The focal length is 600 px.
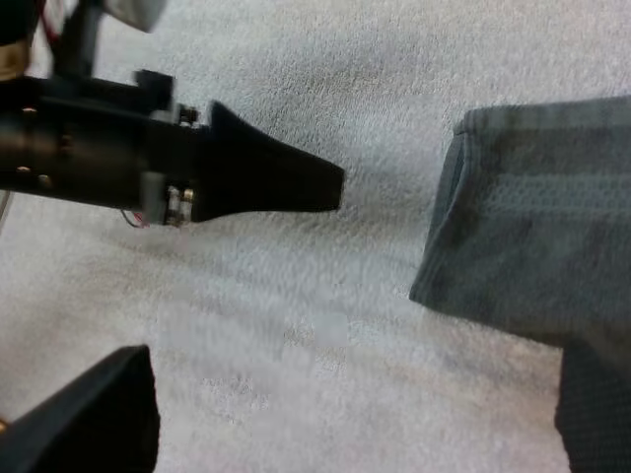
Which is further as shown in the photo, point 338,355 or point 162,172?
point 338,355

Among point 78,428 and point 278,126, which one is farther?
point 278,126

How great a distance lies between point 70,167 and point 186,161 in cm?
5.4

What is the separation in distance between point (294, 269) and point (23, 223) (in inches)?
13.78

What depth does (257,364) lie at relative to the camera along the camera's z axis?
44.5cm

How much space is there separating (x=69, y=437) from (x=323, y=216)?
1.252 feet

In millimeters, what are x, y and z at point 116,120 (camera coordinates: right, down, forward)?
(-97, -59, 286)

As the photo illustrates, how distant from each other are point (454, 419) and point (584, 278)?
11.4 cm

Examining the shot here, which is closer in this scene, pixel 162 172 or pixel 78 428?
pixel 78 428

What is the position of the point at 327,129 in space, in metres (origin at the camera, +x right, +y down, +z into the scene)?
(0.004, -0.092, 0.475)

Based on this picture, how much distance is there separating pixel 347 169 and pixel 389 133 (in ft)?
0.135

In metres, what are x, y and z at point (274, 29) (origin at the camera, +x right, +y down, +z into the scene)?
(-0.043, -0.192, 0.534)

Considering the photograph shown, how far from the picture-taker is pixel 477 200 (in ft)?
1.294

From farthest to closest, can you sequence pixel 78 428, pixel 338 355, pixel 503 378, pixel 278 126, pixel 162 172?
pixel 278 126, pixel 338 355, pixel 503 378, pixel 162 172, pixel 78 428

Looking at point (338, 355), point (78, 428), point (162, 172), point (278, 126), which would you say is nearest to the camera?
point (78, 428)

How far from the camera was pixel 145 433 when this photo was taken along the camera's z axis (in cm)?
9.9

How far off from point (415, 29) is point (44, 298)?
1.383 feet

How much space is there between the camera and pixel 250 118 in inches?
20.44

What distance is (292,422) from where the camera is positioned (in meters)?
0.420

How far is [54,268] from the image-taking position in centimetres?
59.1

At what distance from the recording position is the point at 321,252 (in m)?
0.445

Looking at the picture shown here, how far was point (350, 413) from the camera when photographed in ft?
1.317

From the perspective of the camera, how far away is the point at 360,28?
486 mm
